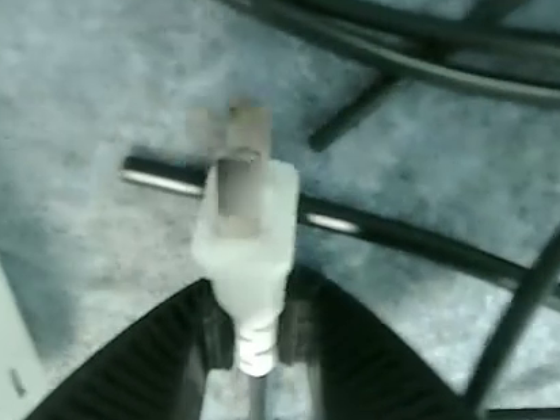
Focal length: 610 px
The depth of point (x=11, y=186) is 127 mm.
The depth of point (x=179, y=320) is 109 mm.
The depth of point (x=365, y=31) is 93 mm.
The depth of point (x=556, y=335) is 121 mm.
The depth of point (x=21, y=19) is 105 mm.
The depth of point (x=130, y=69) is 106 mm.
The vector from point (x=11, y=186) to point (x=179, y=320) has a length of 48 mm.
